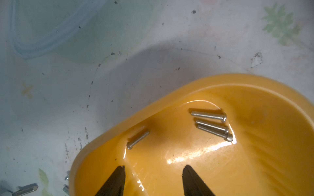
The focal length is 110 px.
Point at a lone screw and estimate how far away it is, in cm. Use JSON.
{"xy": [137, 139], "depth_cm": 13.3}
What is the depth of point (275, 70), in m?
0.10
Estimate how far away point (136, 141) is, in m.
0.13
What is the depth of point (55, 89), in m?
0.15
